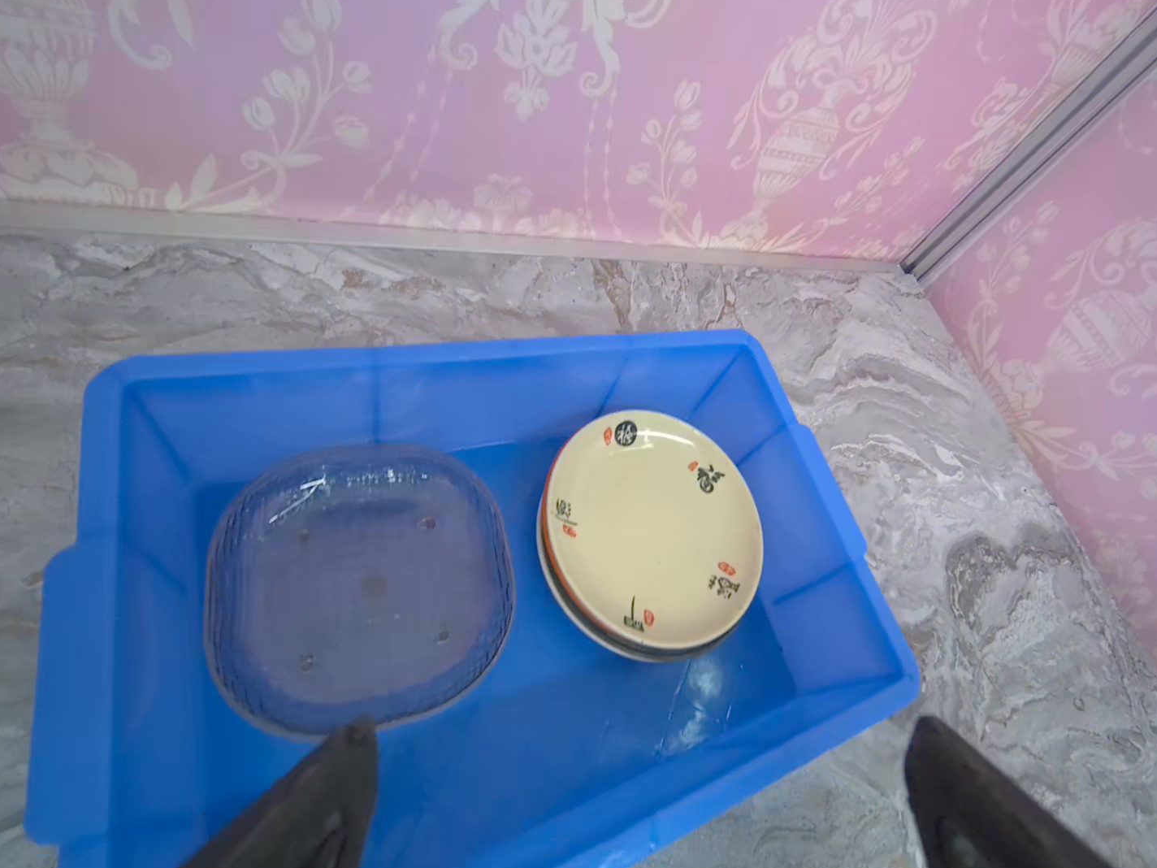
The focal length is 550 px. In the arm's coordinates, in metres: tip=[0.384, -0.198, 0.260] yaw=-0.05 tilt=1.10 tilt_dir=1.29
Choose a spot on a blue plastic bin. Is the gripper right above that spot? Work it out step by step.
Blue plastic bin: at (415, 354)
Where the gripper would land: (456, 794)
Offset right in the image: about -0.064 m
Offset up in the image: about 0.180 m
Image right, in the arm's axes = (cos(yaw), sin(yaw)) = (cos(-0.05), sin(-0.05)) = (0.999, -0.050)
Image up, in the arm's axes = (-sin(yaw), cos(yaw)) = (0.050, 0.999)
Move = offset right * image right + offset up * image up = -0.064 * (0.999, -0.050) + 0.180 * (0.050, 0.999) = (-0.055, 0.183) m
Goal = tip + move = (0.384, -0.198) + (-0.055, 0.183) = (0.329, -0.015) m
Length of the move = sqrt((-0.055)^2 + 0.183^2) = 0.191 m
Lined up (within 0.02 m)? 0.191 >= 0.02, so no
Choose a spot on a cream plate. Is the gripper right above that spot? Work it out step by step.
Cream plate: at (658, 521)
Where the gripper would land: (456, 794)
Offset right in the image: about 0.103 m
Offset up in the image: about 0.148 m
Image right, in the arm's axes = (cos(yaw), sin(yaw)) = (cos(-0.05), sin(-0.05)) = (0.999, -0.050)
Image up, in the arm's axes = (-sin(yaw), cos(yaw)) = (0.050, 0.999)
Move = offset right * image right + offset up * image up = 0.103 * (0.999, -0.050) + 0.148 * (0.050, 0.999) = (0.110, 0.143) m
Goal = tip + move = (0.384, -0.198) + (0.110, 0.143) = (0.494, -0.055) m
Length of the move = sqrt(0.110^2 + 0.143^2) = 0.180 m
Lined up (within 0.02 m)? 0.180 >= 0.02, so no
